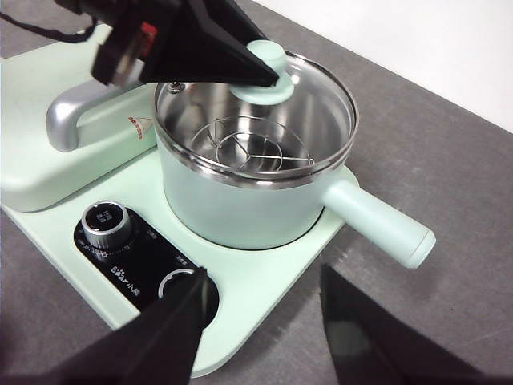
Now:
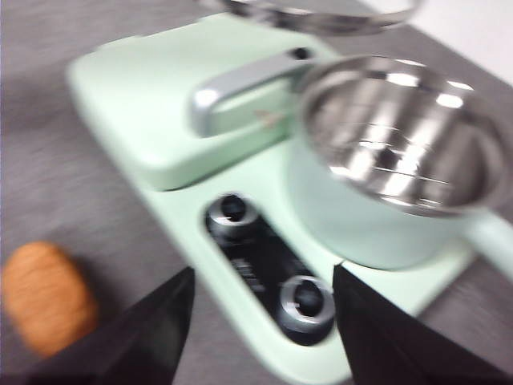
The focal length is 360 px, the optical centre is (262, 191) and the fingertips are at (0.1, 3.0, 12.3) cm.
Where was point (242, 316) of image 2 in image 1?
[117, 322]
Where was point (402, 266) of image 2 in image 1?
[289, 241]
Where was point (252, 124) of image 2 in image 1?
[122, 132]
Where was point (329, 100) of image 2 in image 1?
[184, 103]
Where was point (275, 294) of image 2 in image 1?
[152, 295]
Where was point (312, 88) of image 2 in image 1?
[163, 94]
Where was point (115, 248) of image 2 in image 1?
out of view
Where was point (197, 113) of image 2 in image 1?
[55, 127]
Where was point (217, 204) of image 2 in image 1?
[89, 215]
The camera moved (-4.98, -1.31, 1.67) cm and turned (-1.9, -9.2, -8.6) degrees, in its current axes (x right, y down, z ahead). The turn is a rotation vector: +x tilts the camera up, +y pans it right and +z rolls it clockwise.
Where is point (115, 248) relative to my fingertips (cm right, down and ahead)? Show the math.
Same point in image 1: out of view, so can't triangulate
Depth by eye: about 32.5 cm
Right of the camera = (x - centre x) * depth / focal length = (115 - 262) * 32.5 / 360 = -13.3 cm
Down from the camera = (y - centre y) * depth / focal length = (248 - 191) * 32.5 / 360 = 5.1 cm
Offset = (right, down, depth) - fingertips = (-13.3, 5.1, 32.5) - (0.1, 3.0, 12.3) = (-13.4, 2.1, 20.2) cm
Between the fingers? no
